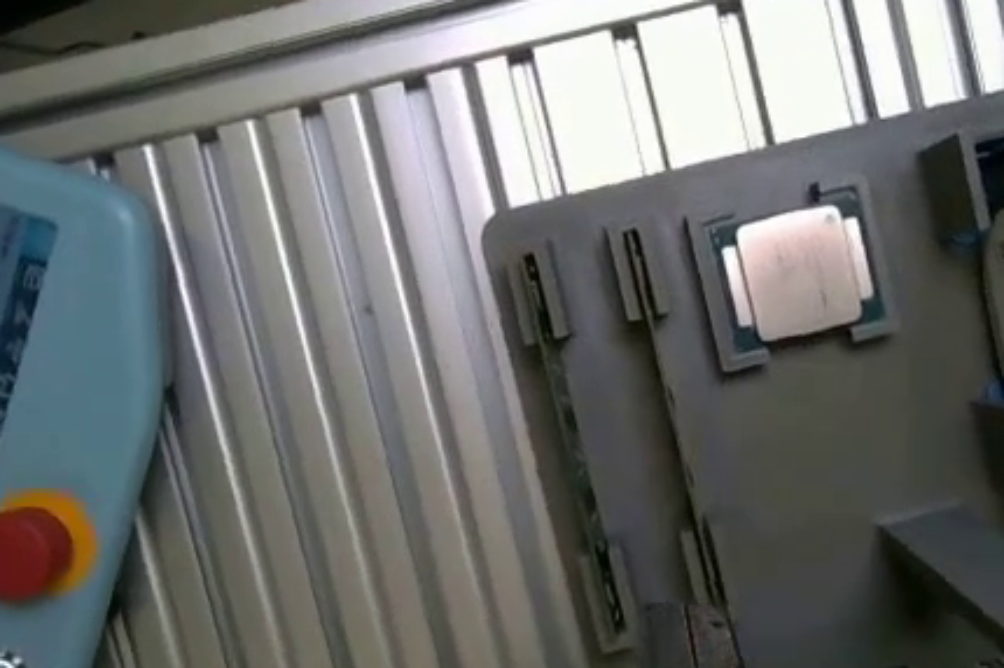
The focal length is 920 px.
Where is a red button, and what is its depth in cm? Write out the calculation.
Pixel: (19, 550)
Edges: (16, 510), (16, 601)
Span in pixels = 601 - 510 = 91 px
Real span: about 3.0 cm
Distance = focal length * real span / span in pixels = 920 * 3.0 / 91 = 30.3 cm
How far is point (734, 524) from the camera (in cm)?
33.9
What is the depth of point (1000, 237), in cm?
30.7
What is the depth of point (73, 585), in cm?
31.3
